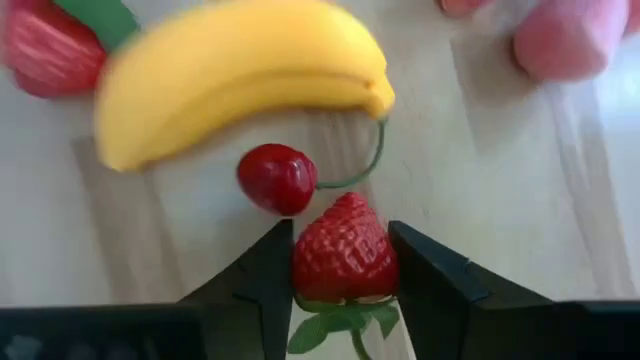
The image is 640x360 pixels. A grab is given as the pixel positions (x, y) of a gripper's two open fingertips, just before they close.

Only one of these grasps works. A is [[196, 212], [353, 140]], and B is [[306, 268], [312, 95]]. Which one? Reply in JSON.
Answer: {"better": "A", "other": "blocked"}

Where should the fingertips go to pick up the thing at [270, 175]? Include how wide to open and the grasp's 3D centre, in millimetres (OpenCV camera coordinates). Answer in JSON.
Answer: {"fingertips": [[224, 221], [328, 138]], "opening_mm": 47, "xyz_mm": [-15, 0, 115]}

